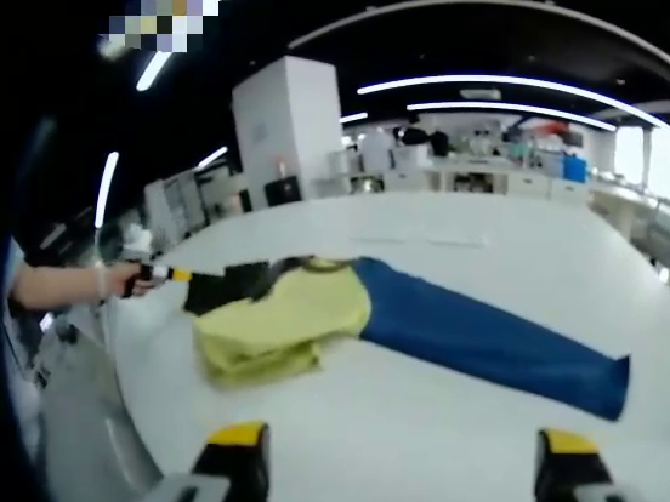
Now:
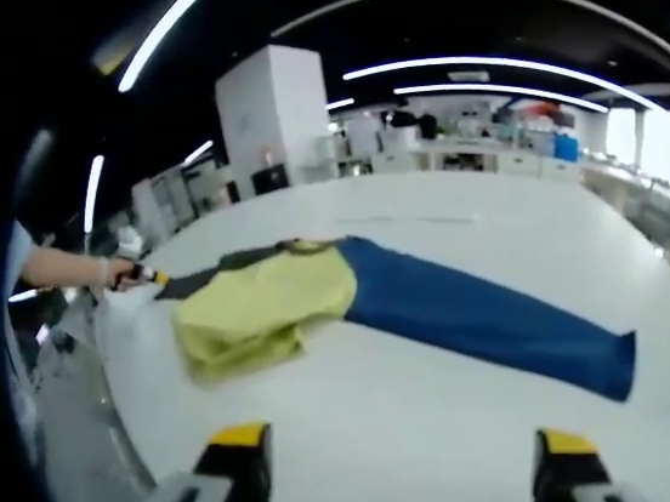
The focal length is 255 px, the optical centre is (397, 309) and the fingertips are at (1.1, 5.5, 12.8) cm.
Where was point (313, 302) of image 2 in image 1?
[330, 321]
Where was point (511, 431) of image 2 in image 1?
[512, 450]
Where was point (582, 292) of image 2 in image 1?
[582, 317]
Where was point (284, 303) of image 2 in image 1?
[302, 321]
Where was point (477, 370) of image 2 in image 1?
[483, 390]
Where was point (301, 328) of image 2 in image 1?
[318, 344]
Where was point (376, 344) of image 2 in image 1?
[390, 363]
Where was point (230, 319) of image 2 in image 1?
[250, 332]
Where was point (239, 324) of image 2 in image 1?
[259, 338]
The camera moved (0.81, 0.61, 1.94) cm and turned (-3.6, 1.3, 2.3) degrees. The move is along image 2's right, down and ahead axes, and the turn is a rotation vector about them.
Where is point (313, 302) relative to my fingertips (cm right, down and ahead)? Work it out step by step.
Same point in image 1: (330, 321)
Lens distortion: too large to triangulate
Depth by eye ≈ 28.2 cm
Right of the camera ≈ -9.7 cm
Down from the camera ≈ -0.8 cm
From the fingertips = (right, down, depth) - fingertips = (-9.7, -0.8, 28.2) - (1.1, 5.5, 12.8) = (-10.8, -6.3, 15.4) cm
Between the fingers? no
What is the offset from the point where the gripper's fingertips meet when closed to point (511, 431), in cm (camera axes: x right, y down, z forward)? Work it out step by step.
Same point in image 1: (512, 450)
Lens distortion: too large to triangulate
Depth by eye ≈ 15.4 cm
Right of the camera ≈ 8.1 cm
Down from the camera ≈ 8.7 cm
From the fingertips = (right, down, depth) - fingertips = (8.1, 8.7, 15.4) - (1.1, 5.5, 12.8) = (7.0, 3.2, 2.6) cm
Between the fingers? no
